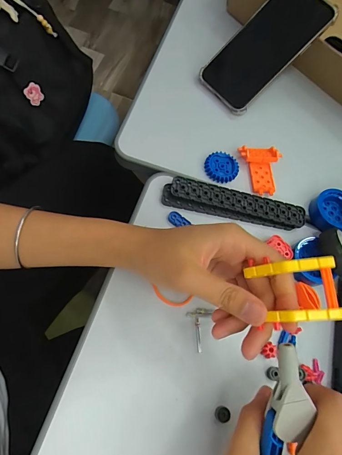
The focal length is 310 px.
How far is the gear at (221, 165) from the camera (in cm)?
36.8
